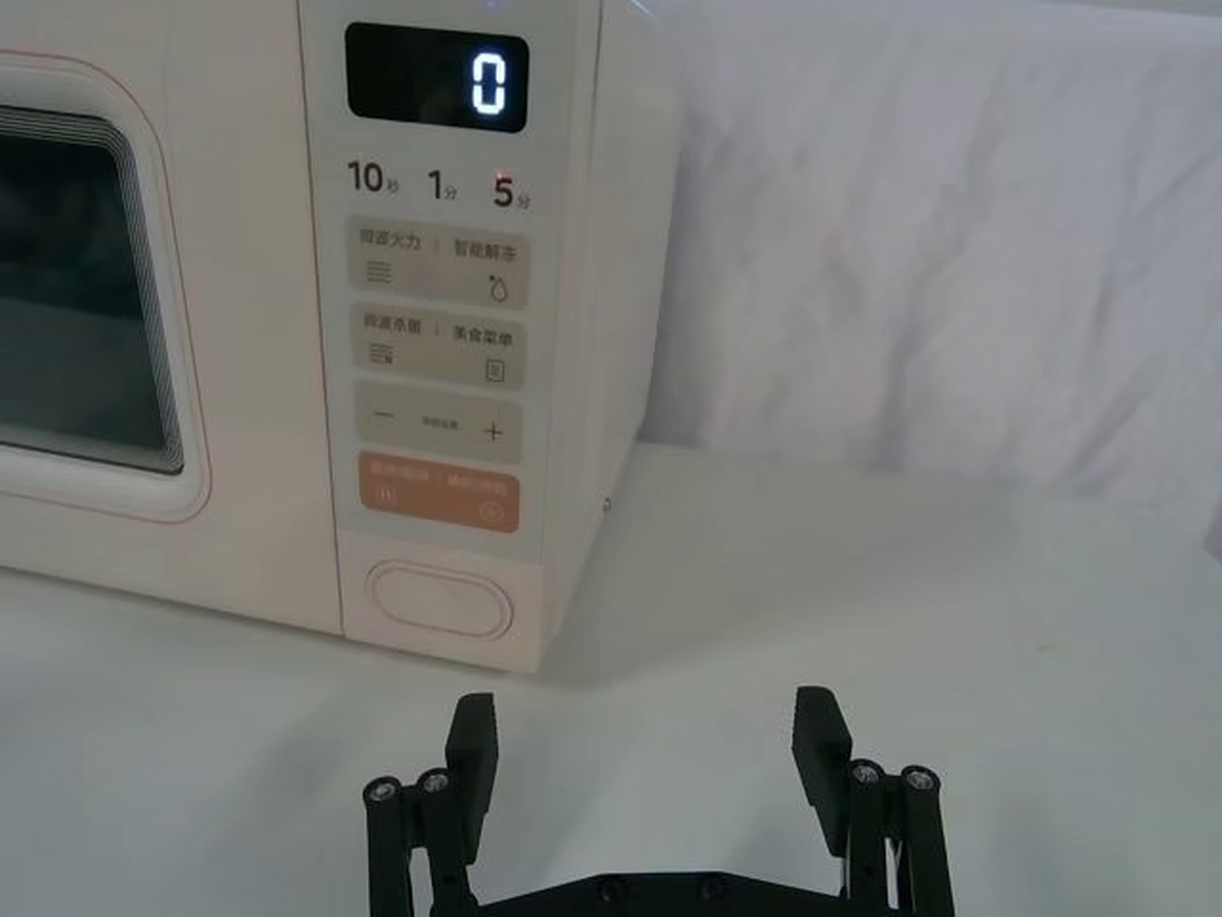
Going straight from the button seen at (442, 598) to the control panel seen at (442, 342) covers 0.099 m.
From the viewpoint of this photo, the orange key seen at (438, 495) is 0.260 m away.
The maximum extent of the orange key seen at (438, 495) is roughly 0.057 m.
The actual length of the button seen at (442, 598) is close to 0.056 m.
